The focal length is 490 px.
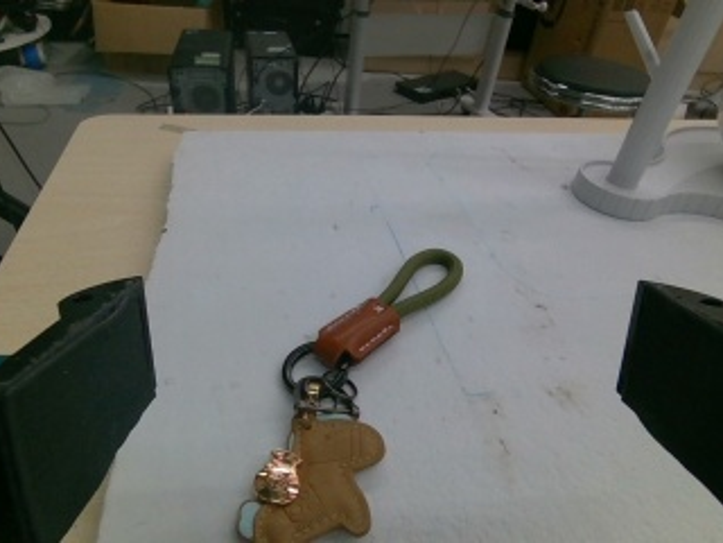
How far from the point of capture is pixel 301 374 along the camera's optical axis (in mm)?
208

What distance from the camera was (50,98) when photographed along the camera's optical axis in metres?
2.040

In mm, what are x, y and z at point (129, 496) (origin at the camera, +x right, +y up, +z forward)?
(-78, -76, 161)

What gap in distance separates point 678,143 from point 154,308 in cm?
43.0

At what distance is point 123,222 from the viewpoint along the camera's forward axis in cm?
30.6

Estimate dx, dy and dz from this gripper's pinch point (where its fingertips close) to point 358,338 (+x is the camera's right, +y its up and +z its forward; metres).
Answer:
(-0.005, -0.021, 0.095)

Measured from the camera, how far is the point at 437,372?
21.7 cm

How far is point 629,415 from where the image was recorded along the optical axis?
0.210 meters

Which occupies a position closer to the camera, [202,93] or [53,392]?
[53,392]

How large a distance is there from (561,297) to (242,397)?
0.173m

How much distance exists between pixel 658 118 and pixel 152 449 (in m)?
0.338

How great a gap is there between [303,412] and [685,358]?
132mm

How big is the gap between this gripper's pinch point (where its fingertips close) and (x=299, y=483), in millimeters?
85

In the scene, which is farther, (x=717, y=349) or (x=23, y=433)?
(x=717, y=349)

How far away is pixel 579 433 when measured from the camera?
201mm

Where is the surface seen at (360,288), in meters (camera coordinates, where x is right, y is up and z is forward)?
(-0.001, -0.009, 0.255)

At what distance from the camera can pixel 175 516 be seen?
0.518ft

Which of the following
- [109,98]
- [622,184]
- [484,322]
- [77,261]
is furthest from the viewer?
[109,98]

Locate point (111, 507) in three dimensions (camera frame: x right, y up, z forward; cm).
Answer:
(-8.3, -7.8, 15.8)

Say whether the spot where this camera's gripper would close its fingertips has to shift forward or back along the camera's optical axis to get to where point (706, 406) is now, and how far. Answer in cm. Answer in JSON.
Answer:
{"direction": "back", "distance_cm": 3.4}

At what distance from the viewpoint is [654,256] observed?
1.003 feet

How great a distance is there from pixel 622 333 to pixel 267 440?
180 mm

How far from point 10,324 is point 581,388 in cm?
27.1

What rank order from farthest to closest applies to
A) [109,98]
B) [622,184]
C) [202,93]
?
1. [109,98]
2. [202,93]
3. [622,184]

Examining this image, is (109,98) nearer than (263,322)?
No

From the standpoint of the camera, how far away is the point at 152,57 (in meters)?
2.185

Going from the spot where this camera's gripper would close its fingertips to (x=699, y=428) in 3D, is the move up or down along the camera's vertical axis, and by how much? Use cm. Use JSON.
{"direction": "down", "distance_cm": 1.8}
